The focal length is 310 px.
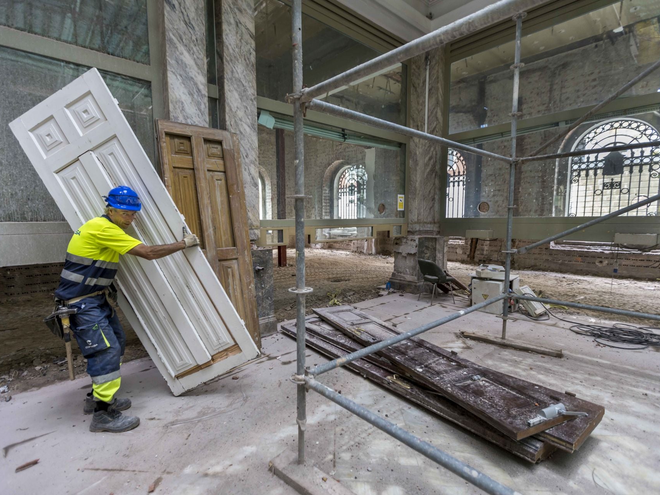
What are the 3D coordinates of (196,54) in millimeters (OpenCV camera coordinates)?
(-1410, -2042, 3253)

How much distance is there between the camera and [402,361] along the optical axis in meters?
2.72

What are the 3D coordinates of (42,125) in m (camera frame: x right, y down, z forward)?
(-2.17, -0.92, 2.28)

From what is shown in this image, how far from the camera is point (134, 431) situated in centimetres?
212

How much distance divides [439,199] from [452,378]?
431 cm

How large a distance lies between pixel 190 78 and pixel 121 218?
6.15 feet

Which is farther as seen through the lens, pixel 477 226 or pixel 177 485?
pixel 477 226

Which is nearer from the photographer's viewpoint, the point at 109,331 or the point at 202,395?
the point at 109,331

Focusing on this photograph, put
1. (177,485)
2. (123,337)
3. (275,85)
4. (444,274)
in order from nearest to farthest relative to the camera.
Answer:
1. (177,485)
2. (123,337)
3. (275,85)
4. (444,274)

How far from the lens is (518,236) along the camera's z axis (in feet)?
16.6

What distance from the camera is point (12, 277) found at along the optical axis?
19.3 ft

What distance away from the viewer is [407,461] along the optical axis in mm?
1887

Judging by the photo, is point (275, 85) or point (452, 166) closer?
point (275, 85)

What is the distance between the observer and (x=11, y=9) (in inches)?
97.0

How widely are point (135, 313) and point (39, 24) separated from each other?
2611mm

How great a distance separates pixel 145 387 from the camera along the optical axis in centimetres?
268

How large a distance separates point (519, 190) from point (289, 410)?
5.79 meters

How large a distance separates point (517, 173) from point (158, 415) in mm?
7793

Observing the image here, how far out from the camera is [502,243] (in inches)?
439

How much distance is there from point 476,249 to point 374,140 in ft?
25.6

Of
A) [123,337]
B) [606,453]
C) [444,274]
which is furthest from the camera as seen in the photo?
[444,274]

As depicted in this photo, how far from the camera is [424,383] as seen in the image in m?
2.51

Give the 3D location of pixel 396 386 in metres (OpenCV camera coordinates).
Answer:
(0.55, 1.15, 2.62)
